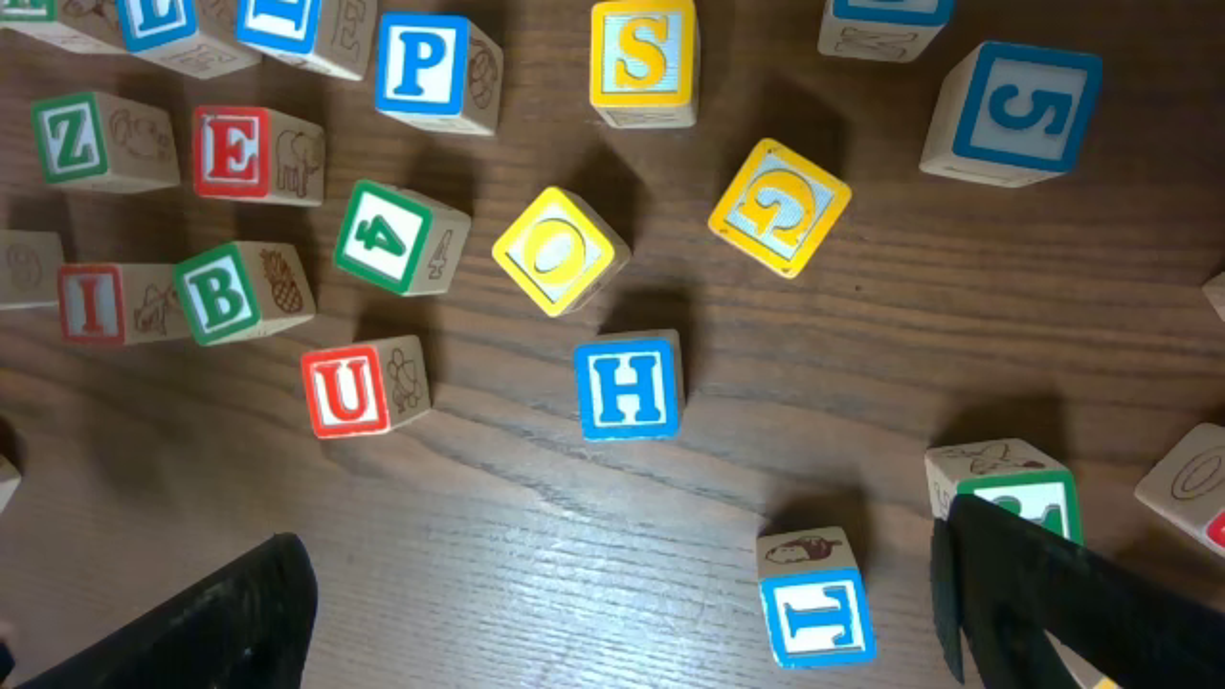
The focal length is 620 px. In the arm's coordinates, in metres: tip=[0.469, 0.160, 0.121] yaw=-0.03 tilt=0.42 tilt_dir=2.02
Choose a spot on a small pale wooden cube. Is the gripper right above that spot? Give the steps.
Small pale wooden cube: at (31, 255)
Going straight down, the gripper lands at: (671, 437)
Error right in the picture ≈ -0.265 m
Error up in the picture ≈ 0.059 m
Picture right, in the arm's axes = (cos(yaw), sin(yaw)) = (cos(-0.03), sin(-0.03)) = (1.000, -0.030)
Picture up, in the arm's axes = (-sin(yaw), cos(yaw)) = (0.030, 1.000)
Move = error right × picture right + error up × picture up = -0.265 × (1.000, -0.030) + 0.059 × (0.030, 1.000) = (-0.263, 0.067) m
Target = tip + move = (0.469, 0.160) + (-0.263, 0.067) = (0.206, 0.227) m
Distance to move = √((-0.263)² + 0.067²) = 0.271 m
Lined up (within 0.02 m)? 0.271 ≥ 0.02, so no
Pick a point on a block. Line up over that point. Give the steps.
Block: at (559, 251)
Going straight down, the gripper lands at: (671, 437)
Error right in the picture ≈ -0.034 m
Error up in the picture ≈ 0.057 m
Picture right, in the arm's axes = (cos(yaw), sin(yaw)) = (cos(-0.03), sin(-0.03)) = (1.000, -0.030)
Picture up, in the arm's axes = (-sin(yaw), cos(yaw)) = (0.030, 1.000)
Move = error right × picture right + error up × picture up = -0.034 × (1.000, -0.030) + 0.057 × (0.030, 1.000) = (-0.032, 0.058) m
Target = tip + move = (0.469, 0.160) + (-0.032, 0.058) = (0.437, 0.218) m
Distance to move = √((-0.032)² + 0.058²) = 0.066 m
Already lined up (within 0.02 m)? 0.066 ≥ 0.02, so no
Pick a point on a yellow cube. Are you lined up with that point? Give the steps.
Yellow cube: at (785, 200)
Going straight down, the gripper lands at: (671, 437)
Error right in the picture ≈ 0.032 m
Error up in the picture ≈ 0.071 m
Picture right, in the arm's axes = (cos(yaw), sin(yaw)) = (cos(-0.03), sin(-0.03)) = (1.000, -0.030)
Picture up, in the arm's axes = (-sin(yaw), cos(yaw)) = (0.030, 1.000)
Move = error right × picture right + error up × picture up = 0.032 × (1.000, -0.030) + 0.071 × (0.030, 1.000) = (0.034, 0.070) m
Target = tip + move = (0.469, 0.160) + (0.034, 0.070) = (0.503, 0.230) m
Distance to move = √(0.034² + 0.070²) = 0.078 m
Lined up (within 0.02 m)? 0.078 ≥ 0.02, so no
